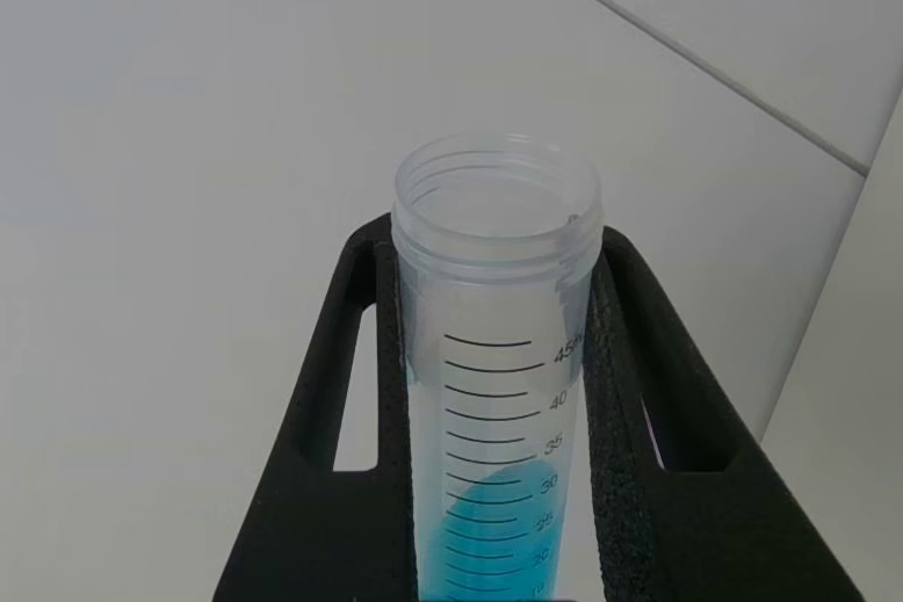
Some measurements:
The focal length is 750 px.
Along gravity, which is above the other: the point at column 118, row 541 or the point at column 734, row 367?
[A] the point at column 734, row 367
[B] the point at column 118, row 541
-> [B] the point at column 118, row 541
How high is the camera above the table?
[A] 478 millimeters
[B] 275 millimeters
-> [B] 275 millimeters
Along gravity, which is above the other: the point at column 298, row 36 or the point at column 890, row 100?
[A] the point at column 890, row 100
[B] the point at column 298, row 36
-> [B] the point at column 298, row 36
